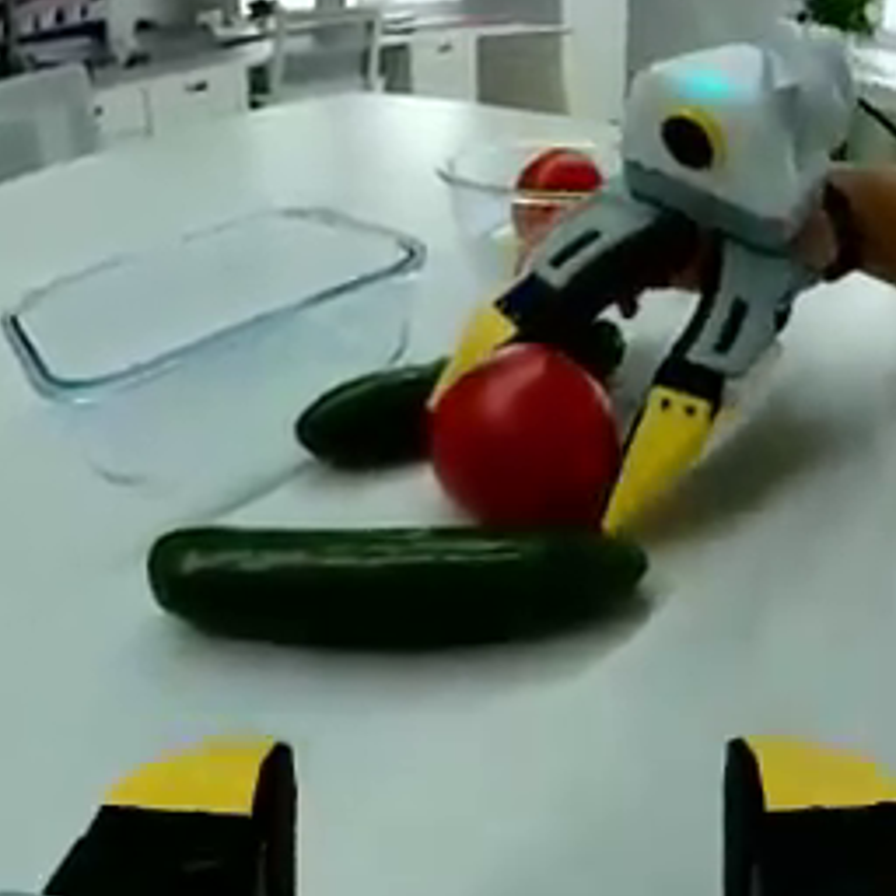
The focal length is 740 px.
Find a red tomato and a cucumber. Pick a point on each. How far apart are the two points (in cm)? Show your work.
Red tomato: pixel (526, 449), depth ~ 23.7 cm
Cucumber: pixel (355, 589), depth ~ 20.9 cm
Gap across the image ~ 6.4 cm
Depth gap = 23.7 - 20.9 = 2.8 cm
Straight-line distance = sqrt(gap across the image**2 + depth gap**2) = sqrt(6.4**2 + 2.8**2) = 7.0 cm
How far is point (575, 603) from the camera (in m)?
0.220
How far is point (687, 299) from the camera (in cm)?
44.2
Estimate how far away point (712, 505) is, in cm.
27.5
